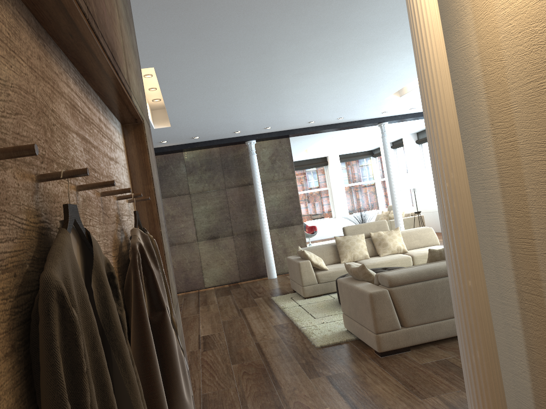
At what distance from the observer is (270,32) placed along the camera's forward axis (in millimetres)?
4181

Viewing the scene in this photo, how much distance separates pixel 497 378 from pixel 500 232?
29.9 inches

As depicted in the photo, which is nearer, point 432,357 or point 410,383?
point 410,383

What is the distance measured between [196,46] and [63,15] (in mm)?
3296

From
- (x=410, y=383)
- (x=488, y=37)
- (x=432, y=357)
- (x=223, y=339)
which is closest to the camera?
(x=488, y=37)

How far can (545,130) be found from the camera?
214cm

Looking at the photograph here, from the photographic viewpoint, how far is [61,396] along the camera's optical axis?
683mm

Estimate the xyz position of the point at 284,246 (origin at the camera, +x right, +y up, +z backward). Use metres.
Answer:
(0.26, -0.90, -10.16)

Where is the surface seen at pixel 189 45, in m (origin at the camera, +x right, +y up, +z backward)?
(-0.73, 1.41, -4.16)

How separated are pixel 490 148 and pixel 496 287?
80 cm

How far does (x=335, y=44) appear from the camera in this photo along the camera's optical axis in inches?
189

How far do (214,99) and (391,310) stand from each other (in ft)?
11.9

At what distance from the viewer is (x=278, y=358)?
461cm

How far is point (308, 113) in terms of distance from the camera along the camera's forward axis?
8362 millimetres

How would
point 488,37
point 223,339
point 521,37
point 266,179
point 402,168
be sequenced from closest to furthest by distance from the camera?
point 521,37 < point 488,37 < point 223,339 < point 266,179 < point 402,168

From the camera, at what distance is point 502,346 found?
273cm

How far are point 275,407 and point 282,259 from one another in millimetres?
6665

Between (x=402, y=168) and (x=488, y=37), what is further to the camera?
(x=402, y=168)

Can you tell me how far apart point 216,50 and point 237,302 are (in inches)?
181

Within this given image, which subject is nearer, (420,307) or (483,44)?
(483,44)

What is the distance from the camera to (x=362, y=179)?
1795cm

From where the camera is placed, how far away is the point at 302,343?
4.98 metres

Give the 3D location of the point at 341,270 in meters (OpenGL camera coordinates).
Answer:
(1.04, -1.00, -7.18)
